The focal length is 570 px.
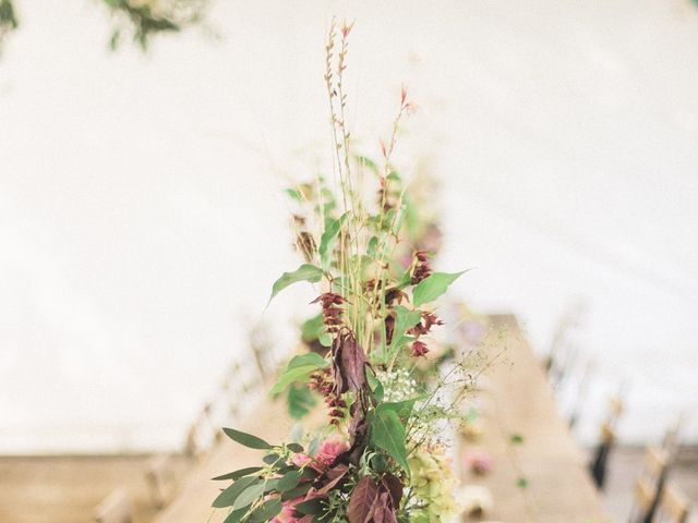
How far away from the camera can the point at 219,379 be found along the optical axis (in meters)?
3.65

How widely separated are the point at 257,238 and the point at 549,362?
1802 mm

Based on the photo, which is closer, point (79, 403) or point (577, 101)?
point (577, 101)

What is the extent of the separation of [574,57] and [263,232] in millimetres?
1983

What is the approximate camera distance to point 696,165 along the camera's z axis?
3.16 meters

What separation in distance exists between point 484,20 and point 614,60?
0.72 m

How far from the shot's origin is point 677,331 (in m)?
3.46

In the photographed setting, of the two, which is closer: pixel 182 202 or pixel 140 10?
pixel 140 10

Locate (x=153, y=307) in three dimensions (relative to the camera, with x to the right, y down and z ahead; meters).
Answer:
(-1.20, 0.28, 3.50)

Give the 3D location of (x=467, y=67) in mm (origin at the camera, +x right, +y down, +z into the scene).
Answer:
(645, -1062, 3117)

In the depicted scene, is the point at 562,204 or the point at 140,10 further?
the point at 562,204

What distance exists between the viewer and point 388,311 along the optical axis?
0.82 metres

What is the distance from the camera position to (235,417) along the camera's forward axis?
8.26ft

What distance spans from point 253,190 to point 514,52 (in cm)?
164

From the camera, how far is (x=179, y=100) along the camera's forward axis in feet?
10.2

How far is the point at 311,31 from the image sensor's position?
10.00ft

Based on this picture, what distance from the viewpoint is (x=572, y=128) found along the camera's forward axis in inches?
125

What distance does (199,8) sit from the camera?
294 cm

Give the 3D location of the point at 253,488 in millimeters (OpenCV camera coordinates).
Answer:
(-117, 280, 704)

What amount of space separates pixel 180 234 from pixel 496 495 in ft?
7.77

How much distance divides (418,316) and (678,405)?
11.8 ft
